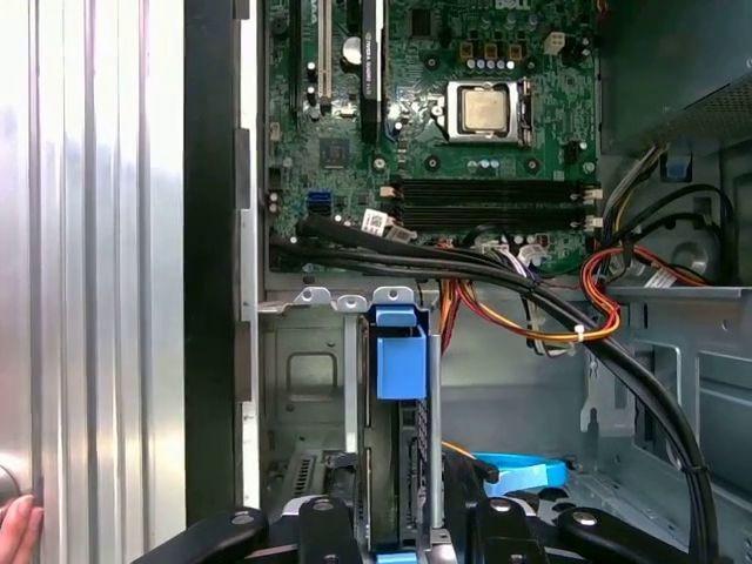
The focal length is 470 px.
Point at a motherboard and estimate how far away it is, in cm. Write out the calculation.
Position in the image: (429, 122)
Opposite edges: (268, 135), (596, 135)
Span in the image = 596 − 268 = 328 px
Physical span ≈ 24.3 cm
Distance = focal length × physical span ÷ span in the image = 470 × 24.3 ÷ 328 = 34.8 cm
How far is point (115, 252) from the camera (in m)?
0.34
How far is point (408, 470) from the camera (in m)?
0.20
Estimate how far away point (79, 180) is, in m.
0.34
